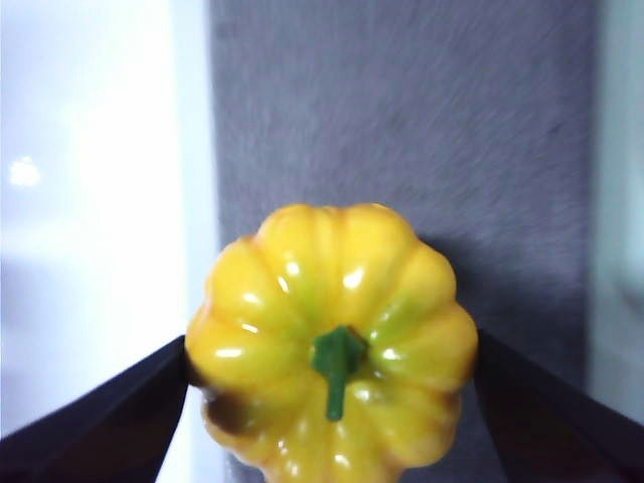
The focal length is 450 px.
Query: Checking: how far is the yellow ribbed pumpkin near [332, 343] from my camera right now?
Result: The depth is 95 millimetres.
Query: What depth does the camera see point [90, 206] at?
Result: Looks like 207 millimetres.
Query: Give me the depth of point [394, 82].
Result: 191 millimetres.
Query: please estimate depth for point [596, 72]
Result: 183 millimetres, roughly.
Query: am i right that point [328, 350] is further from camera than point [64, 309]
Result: no
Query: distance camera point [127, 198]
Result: Roughly 206 millimetres.
